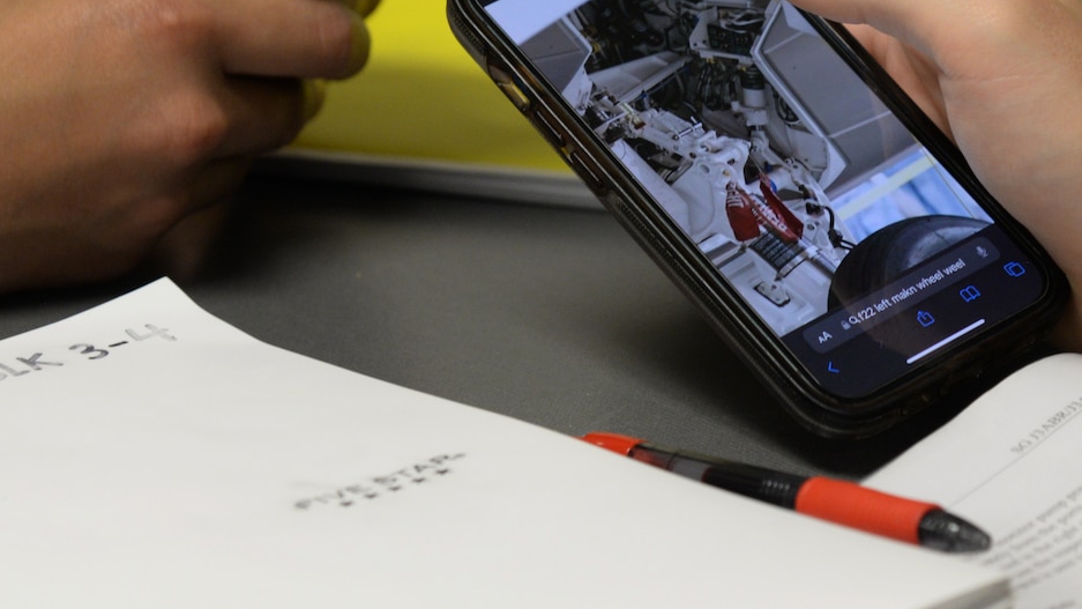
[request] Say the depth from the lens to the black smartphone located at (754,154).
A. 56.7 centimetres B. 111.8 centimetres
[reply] A.
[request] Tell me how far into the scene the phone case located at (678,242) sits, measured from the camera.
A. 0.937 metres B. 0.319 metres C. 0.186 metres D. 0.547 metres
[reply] D.
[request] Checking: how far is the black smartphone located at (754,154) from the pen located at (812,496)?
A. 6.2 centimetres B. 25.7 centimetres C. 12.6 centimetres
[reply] C.
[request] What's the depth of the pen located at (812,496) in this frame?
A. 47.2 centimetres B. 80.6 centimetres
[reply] A.
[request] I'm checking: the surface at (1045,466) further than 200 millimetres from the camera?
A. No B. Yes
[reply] B.
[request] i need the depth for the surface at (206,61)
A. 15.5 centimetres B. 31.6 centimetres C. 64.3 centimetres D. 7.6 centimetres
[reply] C.
